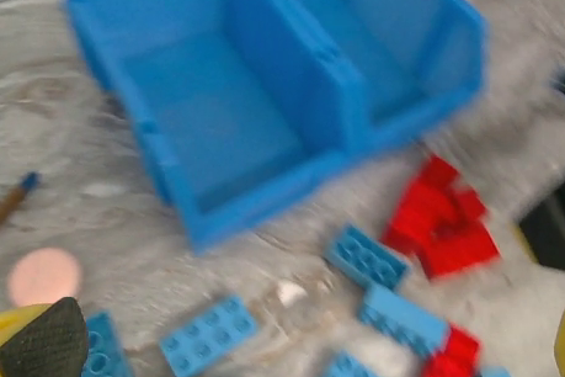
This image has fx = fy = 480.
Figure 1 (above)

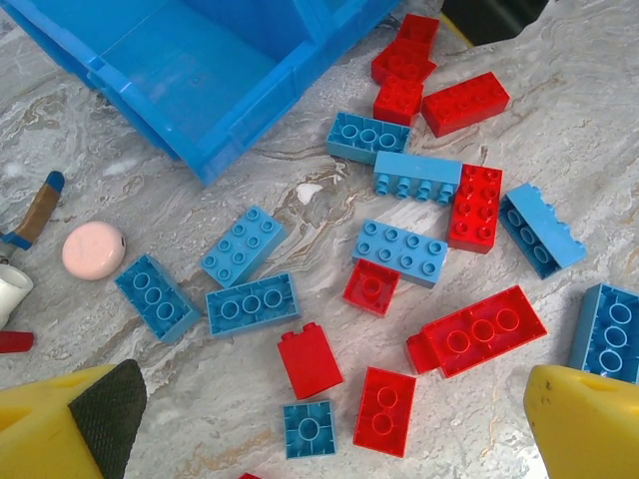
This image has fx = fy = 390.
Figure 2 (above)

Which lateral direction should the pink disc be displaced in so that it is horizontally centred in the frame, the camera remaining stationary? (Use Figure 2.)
right
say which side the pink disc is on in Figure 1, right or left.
left
